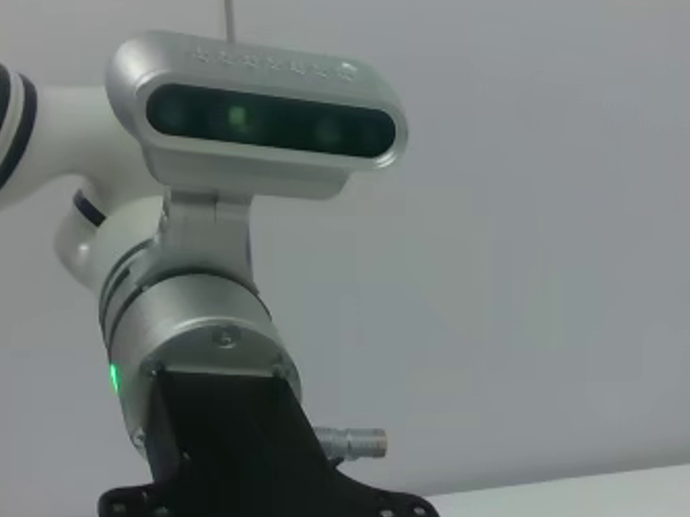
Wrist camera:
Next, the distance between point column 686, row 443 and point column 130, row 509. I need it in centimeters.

I get 67.0 cm.

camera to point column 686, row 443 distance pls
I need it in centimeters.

Looks like 93.4 cm.

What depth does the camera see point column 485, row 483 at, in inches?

35.7 in, roughly.

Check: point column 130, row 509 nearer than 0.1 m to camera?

no

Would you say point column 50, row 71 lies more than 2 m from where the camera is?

no

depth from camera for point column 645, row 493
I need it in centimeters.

That's 85.3 cm.

